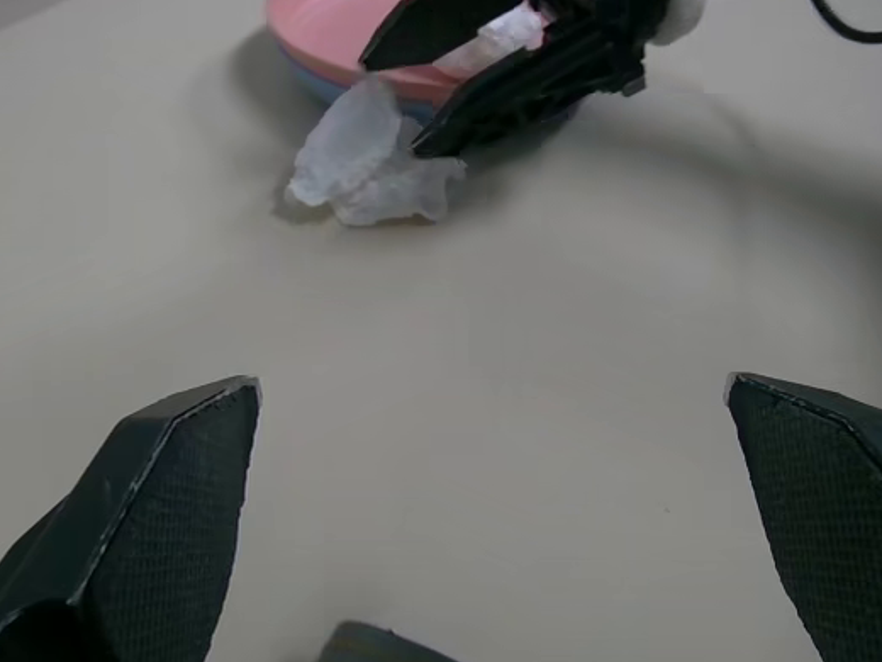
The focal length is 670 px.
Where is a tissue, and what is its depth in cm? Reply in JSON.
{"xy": [355, 167], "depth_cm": 28.0}
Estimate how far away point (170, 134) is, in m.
0.332
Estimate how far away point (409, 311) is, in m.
0.249
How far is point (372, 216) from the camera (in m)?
0.283
